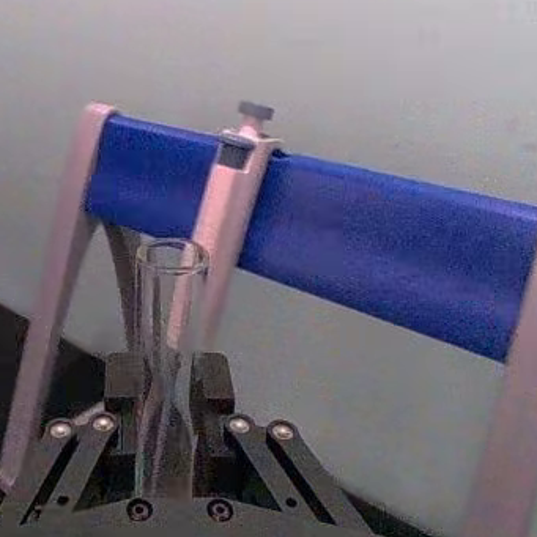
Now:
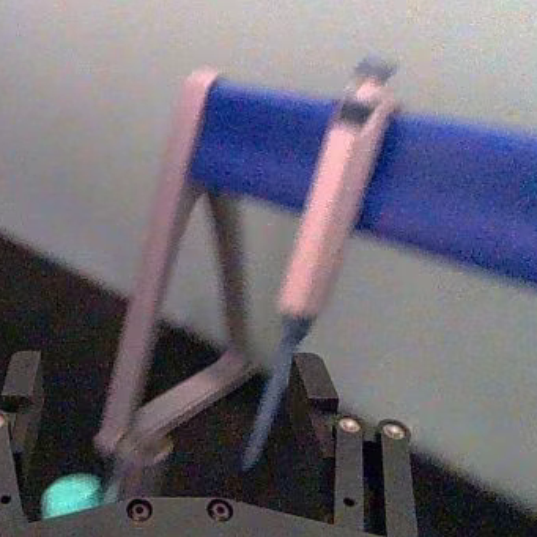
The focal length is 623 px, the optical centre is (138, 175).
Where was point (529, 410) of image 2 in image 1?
[412, 435]
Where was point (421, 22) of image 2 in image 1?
[310, 59]
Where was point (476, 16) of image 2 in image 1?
[360, 56]
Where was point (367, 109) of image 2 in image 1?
[247, 149]
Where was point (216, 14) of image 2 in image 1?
[120, 43]
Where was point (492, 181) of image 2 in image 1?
[361, 223]
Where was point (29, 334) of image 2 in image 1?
out of view
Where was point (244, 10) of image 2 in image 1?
[147, 39]
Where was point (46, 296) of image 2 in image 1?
out of view
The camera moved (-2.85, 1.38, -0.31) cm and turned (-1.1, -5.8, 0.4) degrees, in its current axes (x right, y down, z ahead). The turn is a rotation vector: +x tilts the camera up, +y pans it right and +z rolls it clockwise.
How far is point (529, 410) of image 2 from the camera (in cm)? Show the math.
In image 1: (412, 435)
Lens distortion: too large to triangulate
Estimated depth ≈ 40.8 cm
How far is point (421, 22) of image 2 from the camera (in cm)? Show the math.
In image 1: (310, 59)
Lens distortion: small
With the camera's turn undone = (310, 59) rotated by (1.1, 5.8, -0.4) degrees = (380, 41)
Parallax in x = 380 - 421 = -41 px
Pixels from centre = 380 - 138 = 242 px
Depth = (focal length · move right - pixels from centre · move ahead) / parallax = (623 · (-2.85) - 242 · (-0.31)) / (-41) = (-1775.55 - (-75.02)) / (-41) = -1700.53 / (-41) = 41.5 cm
